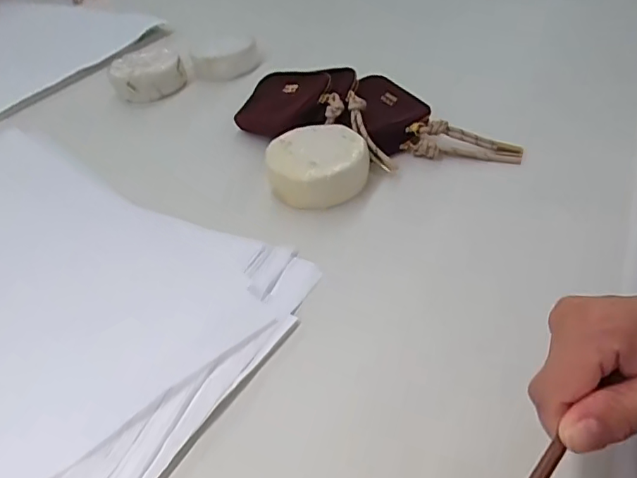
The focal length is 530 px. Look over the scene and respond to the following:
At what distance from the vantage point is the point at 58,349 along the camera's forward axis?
1.811 feet

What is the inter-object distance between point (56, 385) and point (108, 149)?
0.305 metres

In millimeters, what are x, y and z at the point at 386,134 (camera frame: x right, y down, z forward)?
(68, -104, 531)

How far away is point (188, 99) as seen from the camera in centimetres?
69.4

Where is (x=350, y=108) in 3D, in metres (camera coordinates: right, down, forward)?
(0.033, -0.133, 0.543)

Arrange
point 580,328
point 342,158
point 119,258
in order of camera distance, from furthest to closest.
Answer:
point 119,258, point 342,158, point 580,328

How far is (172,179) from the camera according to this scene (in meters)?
0.654

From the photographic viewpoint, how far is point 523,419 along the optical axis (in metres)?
0.611

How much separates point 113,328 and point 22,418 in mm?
124

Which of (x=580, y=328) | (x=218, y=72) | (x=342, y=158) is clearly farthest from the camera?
(x=218, y=72)

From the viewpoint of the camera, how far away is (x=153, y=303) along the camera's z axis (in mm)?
535

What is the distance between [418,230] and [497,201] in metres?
0.090

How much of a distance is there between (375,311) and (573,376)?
1.200 ft

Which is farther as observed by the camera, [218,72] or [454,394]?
[218,72]

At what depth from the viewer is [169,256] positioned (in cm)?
52.1

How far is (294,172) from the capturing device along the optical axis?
1.578 feet

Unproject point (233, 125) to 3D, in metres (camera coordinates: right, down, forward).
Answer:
(-0.099, -0.131, 0.619)

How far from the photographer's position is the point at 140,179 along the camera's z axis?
0.675m

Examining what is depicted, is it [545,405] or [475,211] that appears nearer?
[545,405]

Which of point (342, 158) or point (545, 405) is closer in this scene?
point (545, 405)

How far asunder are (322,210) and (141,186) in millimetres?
288

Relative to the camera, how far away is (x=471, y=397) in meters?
0.622

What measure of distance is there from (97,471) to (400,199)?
0.366 meters
